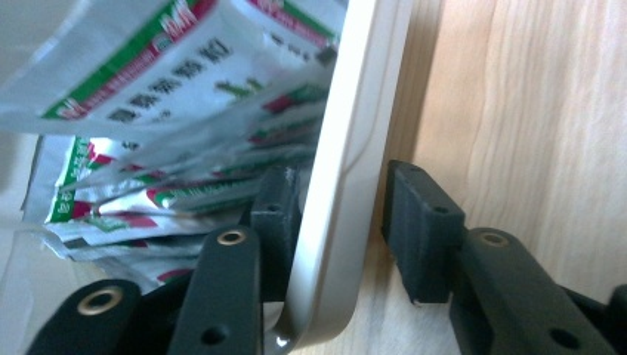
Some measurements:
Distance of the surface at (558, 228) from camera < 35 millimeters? no
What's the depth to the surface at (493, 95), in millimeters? 100 millimeters
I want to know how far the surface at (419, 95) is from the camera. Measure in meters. 0.118 meters
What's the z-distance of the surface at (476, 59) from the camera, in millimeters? 106 millimeters
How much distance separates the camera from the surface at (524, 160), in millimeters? 90 millimeters
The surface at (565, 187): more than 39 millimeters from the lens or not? yes
